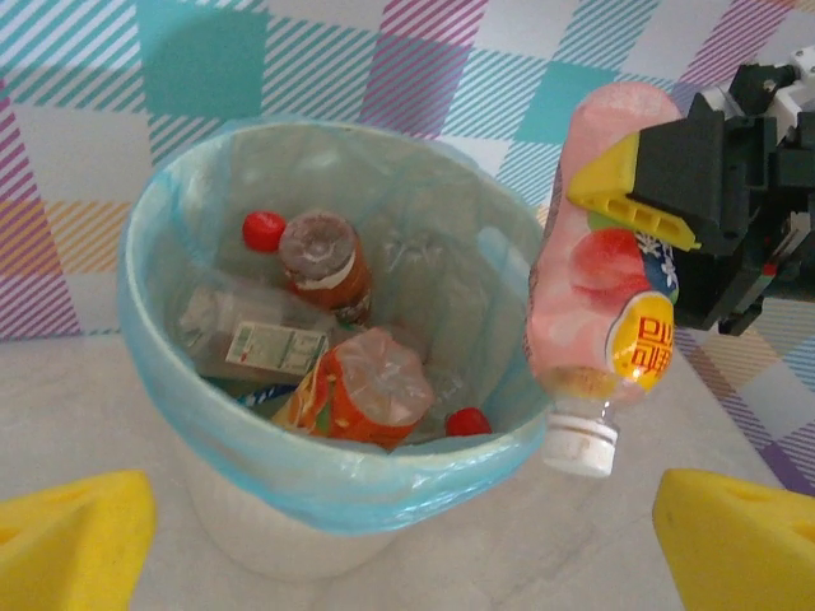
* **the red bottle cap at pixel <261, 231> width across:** 2.8 centimeters
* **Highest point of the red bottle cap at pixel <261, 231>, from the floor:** 24.7 centimeters
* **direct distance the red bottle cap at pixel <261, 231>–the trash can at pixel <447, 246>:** 15.1 centimeters
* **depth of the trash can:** 41.5 centimeters
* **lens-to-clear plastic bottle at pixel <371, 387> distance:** 25.5 centimeters
